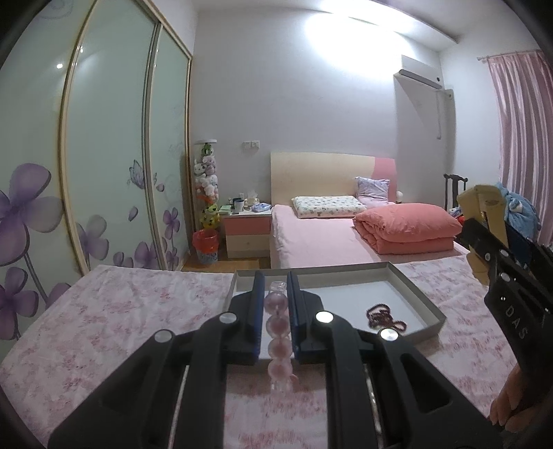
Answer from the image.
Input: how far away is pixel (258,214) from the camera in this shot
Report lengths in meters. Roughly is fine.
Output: Roughly 1.94 m from the viewpoint.
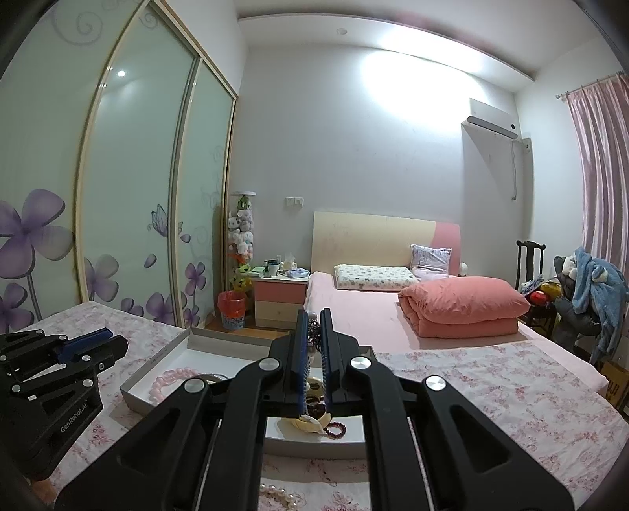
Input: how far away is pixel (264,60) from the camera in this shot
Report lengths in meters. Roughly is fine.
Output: Roughly 2.02 m from the viewpoint.
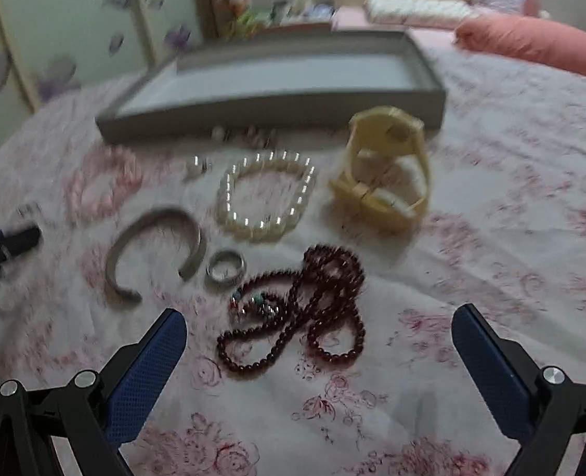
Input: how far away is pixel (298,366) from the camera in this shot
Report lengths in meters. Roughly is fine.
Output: Roughly 0.13 m from the viewpoint.
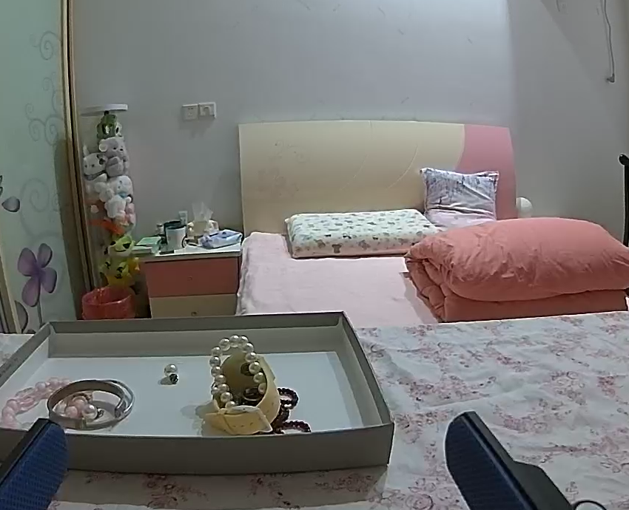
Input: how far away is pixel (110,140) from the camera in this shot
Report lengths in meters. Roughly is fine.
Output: Roughly 1.97 m from the viewpoint.
